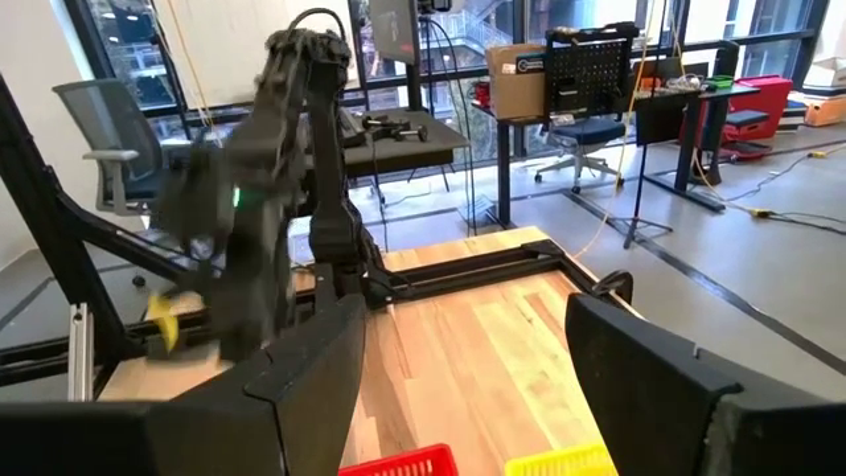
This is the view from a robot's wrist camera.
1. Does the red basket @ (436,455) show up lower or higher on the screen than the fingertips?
Lower
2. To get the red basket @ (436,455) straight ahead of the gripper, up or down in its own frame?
Down
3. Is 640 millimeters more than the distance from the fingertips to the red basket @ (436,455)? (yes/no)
Yes
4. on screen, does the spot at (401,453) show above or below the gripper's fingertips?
Below
